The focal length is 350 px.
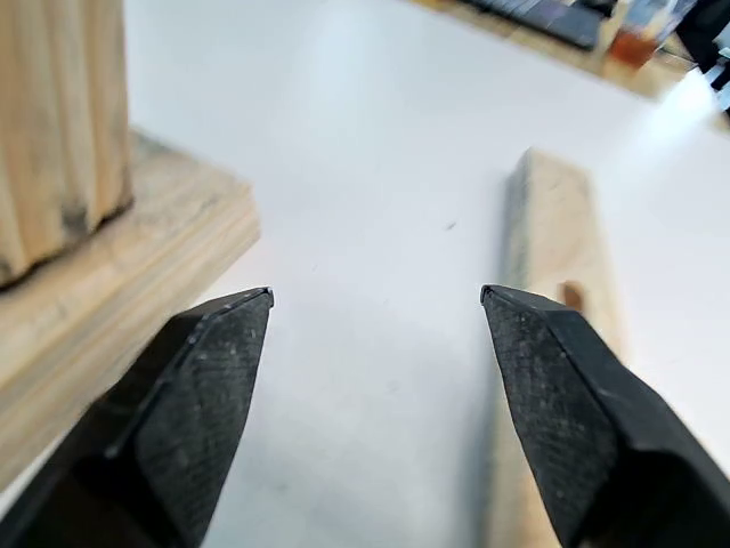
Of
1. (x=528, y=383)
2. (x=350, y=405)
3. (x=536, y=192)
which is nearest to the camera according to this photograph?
(x=528, y=383)

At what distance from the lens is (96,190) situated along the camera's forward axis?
0.306 feet

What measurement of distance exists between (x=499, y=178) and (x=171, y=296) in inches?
7.08

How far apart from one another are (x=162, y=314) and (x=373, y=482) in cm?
8.3

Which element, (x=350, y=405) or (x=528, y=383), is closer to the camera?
(x=528, y=383)

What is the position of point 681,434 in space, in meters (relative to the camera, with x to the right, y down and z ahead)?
(0.046, 0.023, 0.052)

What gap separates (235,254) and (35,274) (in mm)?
56

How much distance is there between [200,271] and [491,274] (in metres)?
0.12

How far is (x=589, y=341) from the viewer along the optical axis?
64 millimetres

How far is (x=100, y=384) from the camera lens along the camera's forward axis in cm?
10.0

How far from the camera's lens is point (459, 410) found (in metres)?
0.12

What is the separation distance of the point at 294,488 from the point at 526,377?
2.60 inches

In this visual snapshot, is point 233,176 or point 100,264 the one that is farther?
point 233,176

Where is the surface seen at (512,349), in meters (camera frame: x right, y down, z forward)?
(0.034, 0.016, 0.084)

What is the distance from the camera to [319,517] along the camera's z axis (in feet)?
0.29

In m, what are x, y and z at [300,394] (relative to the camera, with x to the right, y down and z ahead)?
(-0.022, 0.034, 0.107)

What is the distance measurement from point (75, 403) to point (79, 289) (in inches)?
1.26

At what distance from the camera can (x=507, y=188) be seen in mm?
200

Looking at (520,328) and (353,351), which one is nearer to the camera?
(520,328)

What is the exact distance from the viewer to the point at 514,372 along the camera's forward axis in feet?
0.27

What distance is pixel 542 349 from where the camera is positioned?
6.9 cm

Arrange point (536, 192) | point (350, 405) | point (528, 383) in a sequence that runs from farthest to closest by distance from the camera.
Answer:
point (536, 192) > point (350, 405) > point (528, 383)

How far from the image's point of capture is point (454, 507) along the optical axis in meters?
0.10
